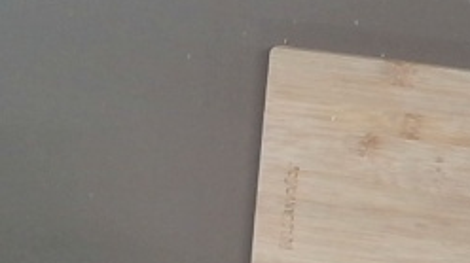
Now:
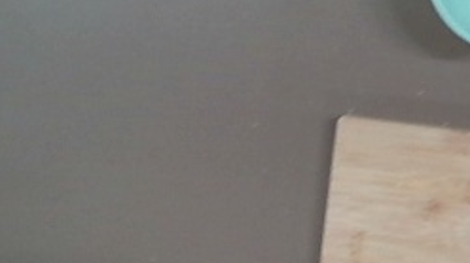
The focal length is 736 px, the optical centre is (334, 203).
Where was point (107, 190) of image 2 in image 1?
[41, 124]
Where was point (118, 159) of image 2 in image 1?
[51, 93]
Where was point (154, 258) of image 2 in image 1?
[91, 194]
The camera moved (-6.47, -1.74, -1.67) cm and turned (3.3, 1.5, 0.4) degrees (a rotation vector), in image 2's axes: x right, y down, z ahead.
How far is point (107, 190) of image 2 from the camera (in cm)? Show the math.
Match in image 1: (41, 124)
Lens distortion: small
Corrected for the turn = (41, 124) rotated by (-3.3, -1.5, -0.4) degrees = (19, 168)
Parallax in x = 19 − 107 = -88 px
Pixels from centre = 19 − 334 = -315 px
Depth = (focal length × move right − pixels from centre × move ahead) / parallax = (736 × (-6.47) − (-315) × (-1.67)) / (-88) = (-4761.92 − 526.05) / (-88) = -5287.97 / (-88) = 60.1 cm
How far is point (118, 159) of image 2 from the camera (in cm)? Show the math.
Match in image 1: (51, 93)
Lens distortion: small
Corrected for the turn = (51, 93) rotated by (-3.3, -1.5, -0.4) degrees = (30, 137)
Parallax in x = 30 − 118 = -88 px
Pixels from centre = 30 − 334 = -304 px
Depth = (focal length × move right − pixels from centre × move ahead) / parallax = (736 × (-6.47) − (-304) × (-1.67)) / (-88) = (-4761.92 − 507.68) / (-88) = -5269.6 / (-88) = 59.9 cm
